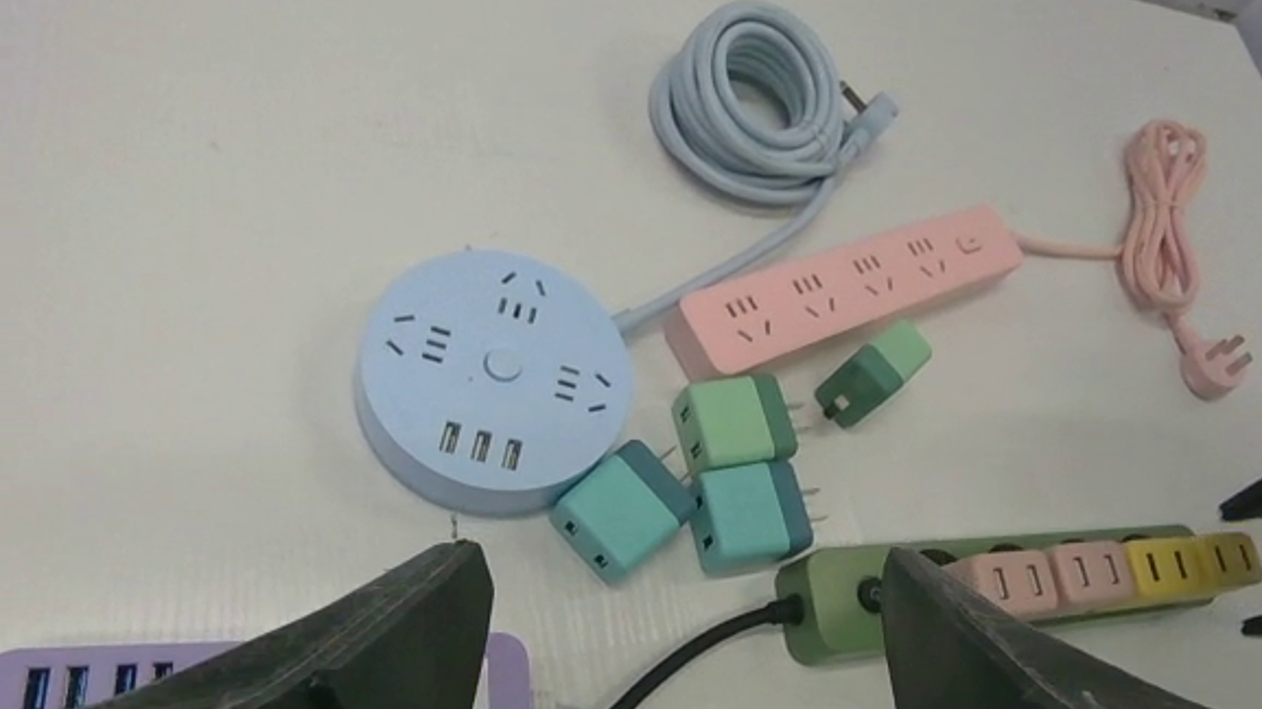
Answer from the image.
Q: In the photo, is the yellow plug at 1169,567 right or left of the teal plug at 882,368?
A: right
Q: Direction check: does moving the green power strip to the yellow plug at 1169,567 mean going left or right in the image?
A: right
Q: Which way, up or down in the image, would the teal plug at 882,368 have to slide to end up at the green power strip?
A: down
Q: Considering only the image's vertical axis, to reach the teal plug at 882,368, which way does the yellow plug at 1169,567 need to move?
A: up
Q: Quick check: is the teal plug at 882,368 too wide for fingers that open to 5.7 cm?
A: nope
